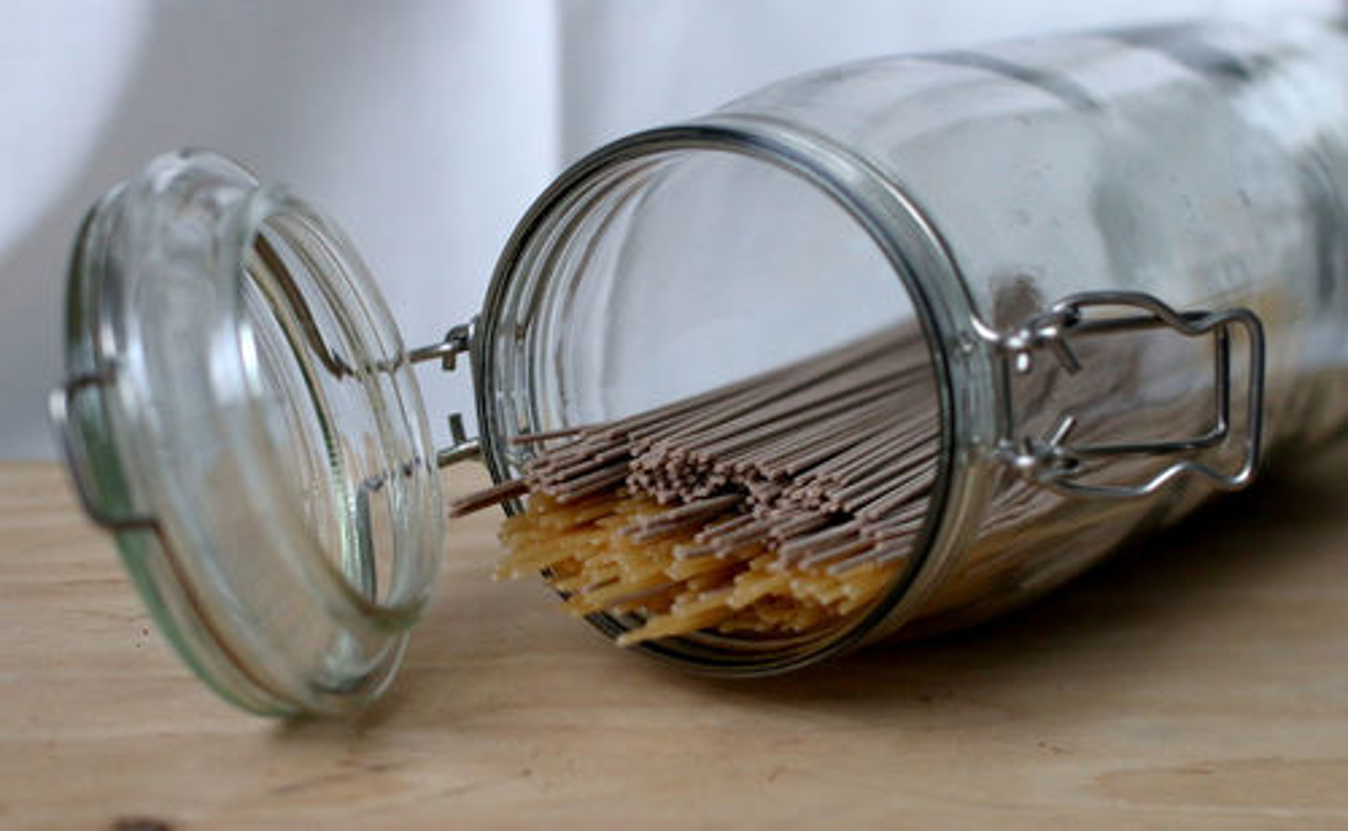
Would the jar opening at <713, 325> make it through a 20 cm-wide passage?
yep

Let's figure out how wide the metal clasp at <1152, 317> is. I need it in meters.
Around 0.042 m, I'd say.

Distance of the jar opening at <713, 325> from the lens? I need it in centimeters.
54.1 cm.

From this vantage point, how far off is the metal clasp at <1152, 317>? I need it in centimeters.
Maybe 42.1 cm.

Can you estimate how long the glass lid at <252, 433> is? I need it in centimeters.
Roughly 9.1 cm.

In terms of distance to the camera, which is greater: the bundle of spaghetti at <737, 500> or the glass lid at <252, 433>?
Farther: the bundle of spaghetti

